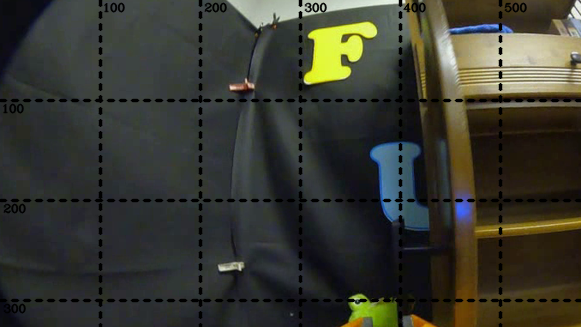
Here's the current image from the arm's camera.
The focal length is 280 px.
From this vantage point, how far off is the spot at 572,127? Approximately 37.3 cm.
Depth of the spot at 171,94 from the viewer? The depth is 80.0 cm.
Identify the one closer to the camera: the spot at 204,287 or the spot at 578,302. Should be the spot at 578,302.
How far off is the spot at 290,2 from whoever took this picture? 124.1 cm, roughly.
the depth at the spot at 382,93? About 89.3 cm from the camera.
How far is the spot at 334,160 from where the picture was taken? The depth is 91.3 cm.
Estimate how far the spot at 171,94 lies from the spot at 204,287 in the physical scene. Around 67.4 cm, point to point.
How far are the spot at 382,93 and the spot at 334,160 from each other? It's about 31.8 cm.
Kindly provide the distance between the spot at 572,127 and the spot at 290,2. About 139.7 cm.
